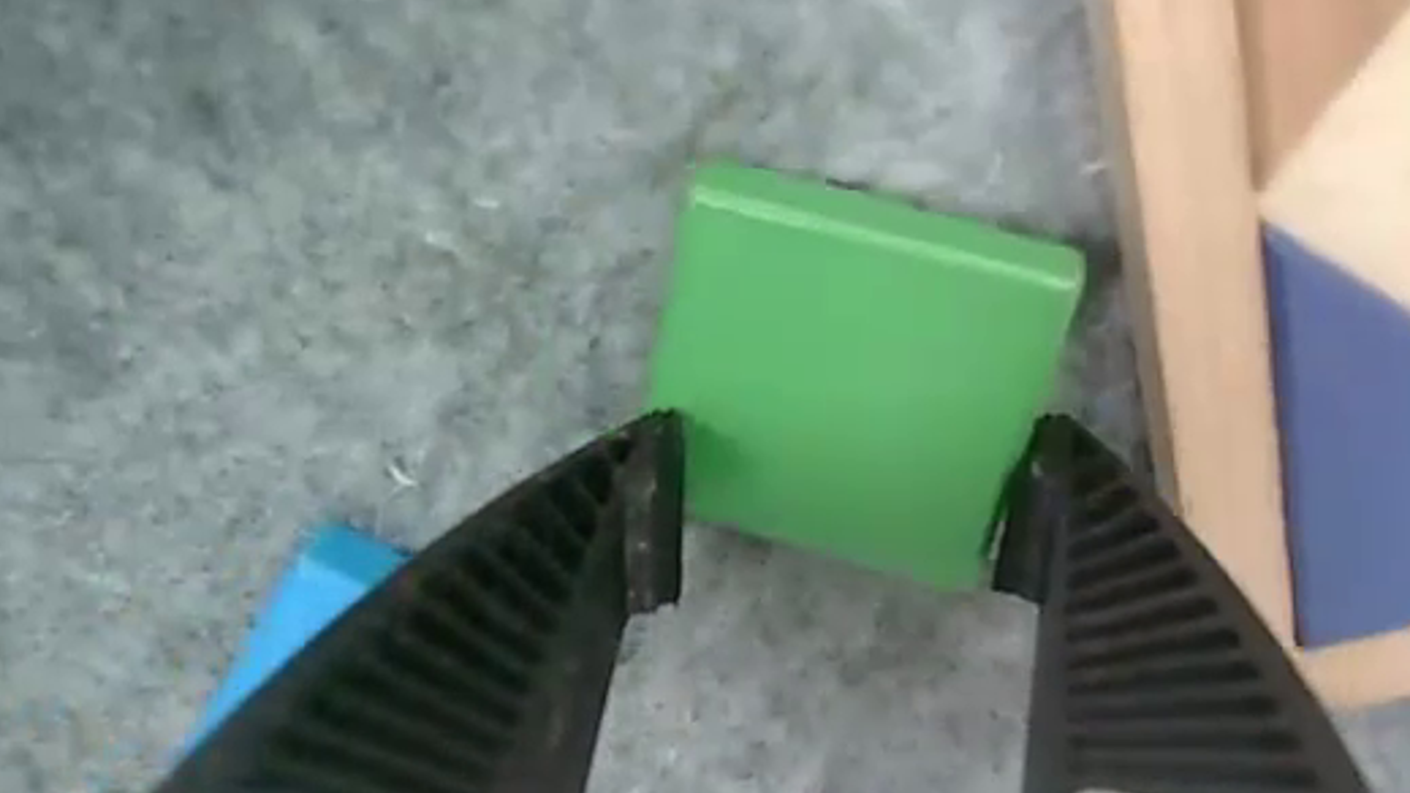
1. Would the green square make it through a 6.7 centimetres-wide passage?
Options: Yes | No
Yes
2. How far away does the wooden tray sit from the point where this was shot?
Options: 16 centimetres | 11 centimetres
11 centimetres
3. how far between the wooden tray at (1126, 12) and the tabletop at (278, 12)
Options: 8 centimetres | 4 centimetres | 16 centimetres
8 centimetres
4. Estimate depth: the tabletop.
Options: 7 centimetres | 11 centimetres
11 centimetres
